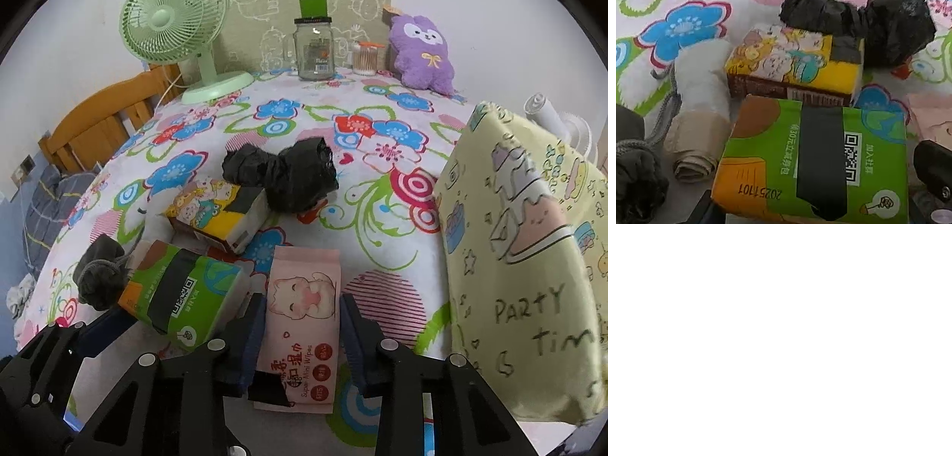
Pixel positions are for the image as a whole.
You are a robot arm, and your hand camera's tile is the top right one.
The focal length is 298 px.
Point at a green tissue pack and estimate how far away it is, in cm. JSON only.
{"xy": [812, 162], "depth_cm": 10.7}
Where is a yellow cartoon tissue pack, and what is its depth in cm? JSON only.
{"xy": [793, 65], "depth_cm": 15.7}
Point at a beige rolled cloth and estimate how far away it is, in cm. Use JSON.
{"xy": [702, 110], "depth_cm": 14.8}
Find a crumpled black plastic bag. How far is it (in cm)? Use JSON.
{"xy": [861, 17], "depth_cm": 18.7}
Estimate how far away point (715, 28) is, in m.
0.224
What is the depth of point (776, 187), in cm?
10.2
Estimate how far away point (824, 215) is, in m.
0.098
